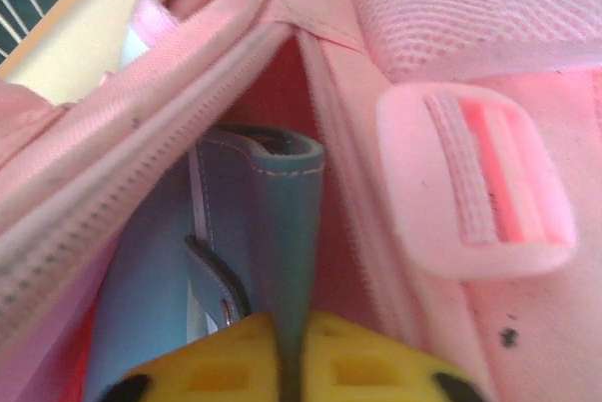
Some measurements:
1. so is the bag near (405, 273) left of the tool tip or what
no
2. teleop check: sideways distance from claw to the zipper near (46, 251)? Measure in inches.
1.6 left
